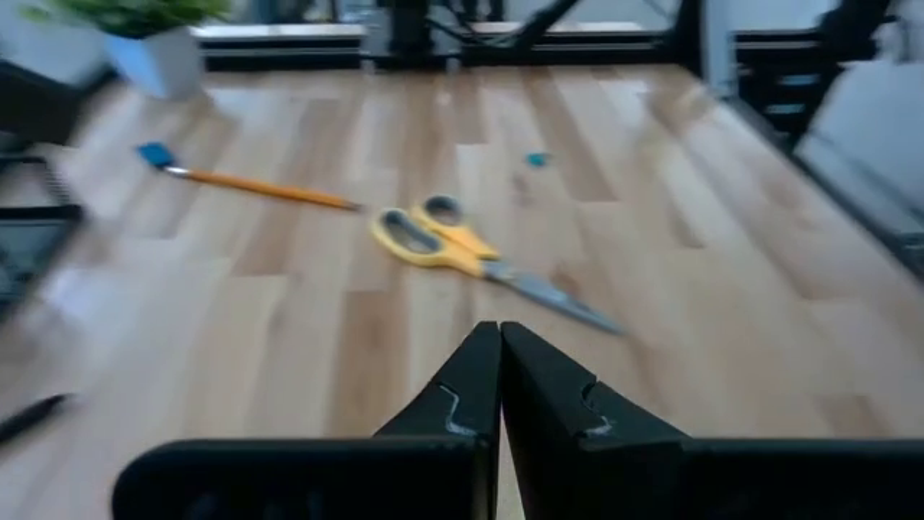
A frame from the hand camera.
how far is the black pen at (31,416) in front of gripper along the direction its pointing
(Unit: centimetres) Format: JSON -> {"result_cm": 10.0}
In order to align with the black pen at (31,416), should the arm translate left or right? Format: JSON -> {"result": "left"}
